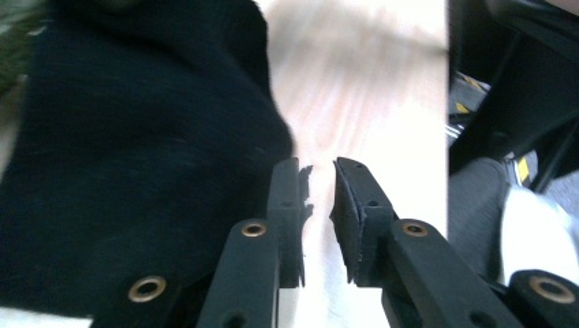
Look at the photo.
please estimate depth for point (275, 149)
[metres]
I'd say 0.123 m.

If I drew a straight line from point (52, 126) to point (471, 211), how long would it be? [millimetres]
roughly 244 mm

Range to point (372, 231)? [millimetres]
Approximately 68 mm.

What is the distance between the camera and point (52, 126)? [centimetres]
Close to 9.3 cm.

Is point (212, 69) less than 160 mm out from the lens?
yes

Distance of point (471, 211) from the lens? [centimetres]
Depth: 21.4 cm.

